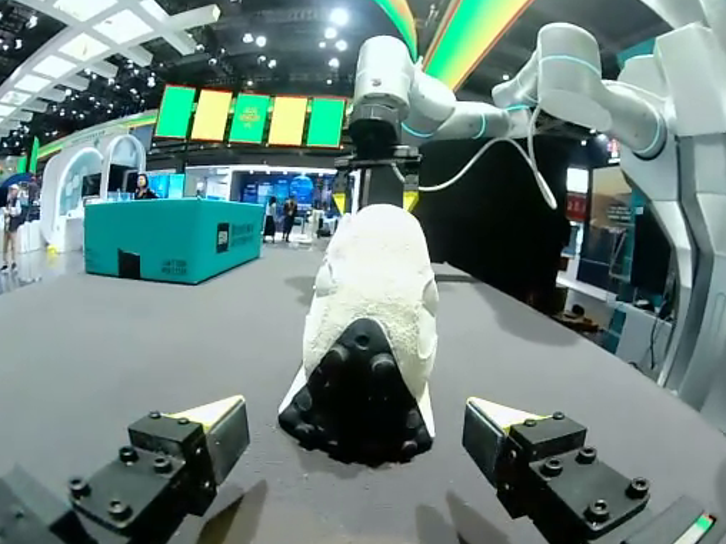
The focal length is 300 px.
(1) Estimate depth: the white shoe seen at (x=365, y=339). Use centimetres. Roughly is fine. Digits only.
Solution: 12
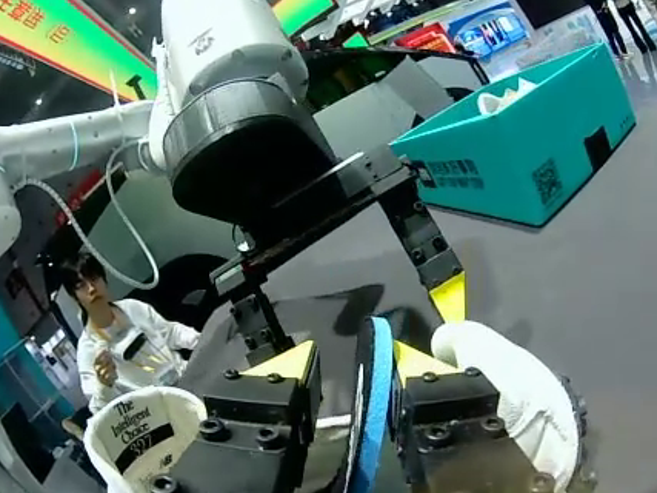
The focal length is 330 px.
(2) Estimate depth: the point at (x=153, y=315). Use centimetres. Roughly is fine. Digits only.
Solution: 137
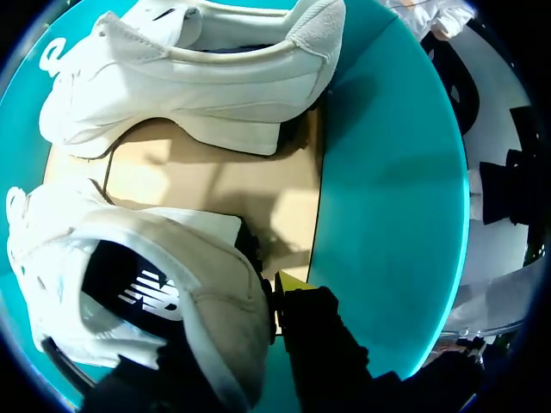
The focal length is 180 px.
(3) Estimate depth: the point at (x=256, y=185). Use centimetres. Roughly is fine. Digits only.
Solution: 16
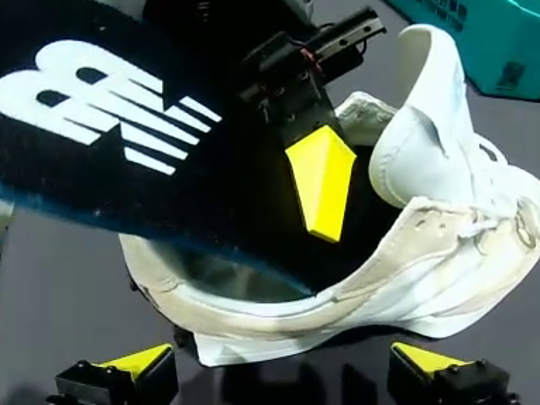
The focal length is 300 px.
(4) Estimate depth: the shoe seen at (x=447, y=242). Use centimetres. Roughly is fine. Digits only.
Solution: 10
